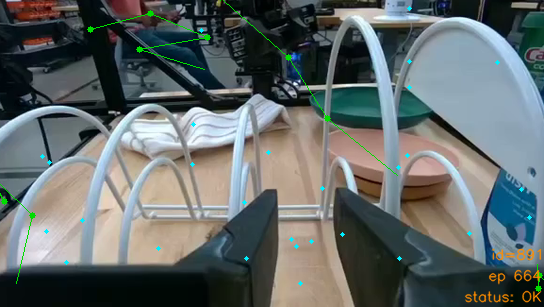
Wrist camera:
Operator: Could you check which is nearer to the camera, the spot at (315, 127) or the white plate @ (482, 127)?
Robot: The white plate @ (482, 127).
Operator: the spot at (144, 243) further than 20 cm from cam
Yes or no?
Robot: Yes.
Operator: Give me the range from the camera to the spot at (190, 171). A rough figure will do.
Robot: 33 cm.
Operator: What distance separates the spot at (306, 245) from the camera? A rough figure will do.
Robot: 35 cm.
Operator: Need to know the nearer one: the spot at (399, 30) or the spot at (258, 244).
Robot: The spot at (258, 244).
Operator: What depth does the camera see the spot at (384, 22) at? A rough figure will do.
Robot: 198 cm.
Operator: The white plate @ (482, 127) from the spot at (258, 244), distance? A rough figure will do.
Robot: 15 cm.
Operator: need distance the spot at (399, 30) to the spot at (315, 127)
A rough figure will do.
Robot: 190 cm.
